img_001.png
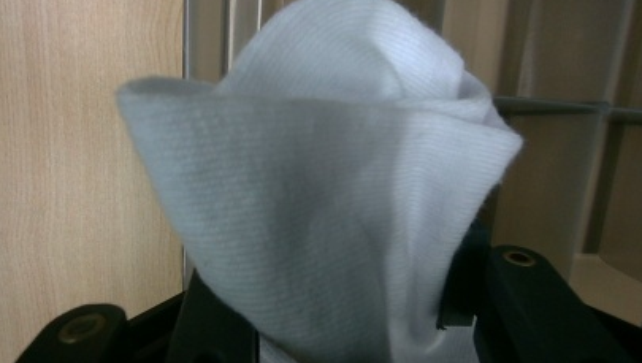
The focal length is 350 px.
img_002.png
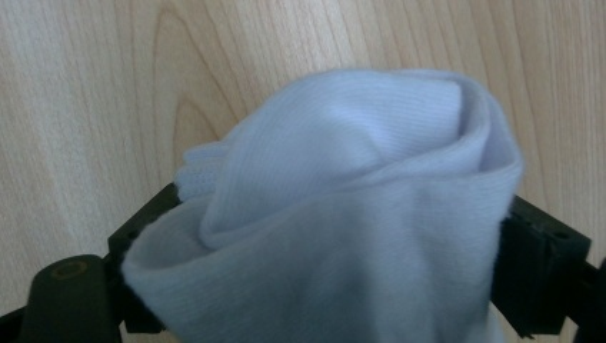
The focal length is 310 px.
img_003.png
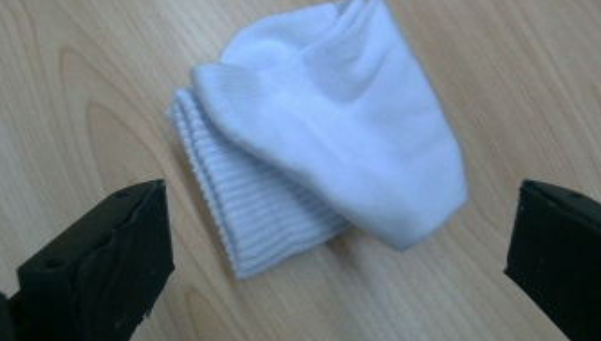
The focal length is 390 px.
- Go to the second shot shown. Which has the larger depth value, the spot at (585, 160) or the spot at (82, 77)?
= spot at (585, 160)
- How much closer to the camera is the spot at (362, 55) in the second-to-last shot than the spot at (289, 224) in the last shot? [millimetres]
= 40
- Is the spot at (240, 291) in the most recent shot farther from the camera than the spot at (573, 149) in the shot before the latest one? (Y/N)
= Y
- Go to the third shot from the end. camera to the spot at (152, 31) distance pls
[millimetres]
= 155
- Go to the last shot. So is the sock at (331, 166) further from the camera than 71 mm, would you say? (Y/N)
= Y
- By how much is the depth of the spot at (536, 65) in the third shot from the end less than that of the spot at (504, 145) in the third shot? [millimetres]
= 26
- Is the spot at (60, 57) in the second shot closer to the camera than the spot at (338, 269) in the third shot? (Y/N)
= Y
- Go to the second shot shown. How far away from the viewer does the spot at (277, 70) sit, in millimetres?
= 106
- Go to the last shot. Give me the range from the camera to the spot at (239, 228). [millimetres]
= 139
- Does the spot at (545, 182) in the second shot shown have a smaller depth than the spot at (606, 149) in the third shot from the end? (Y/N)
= Y
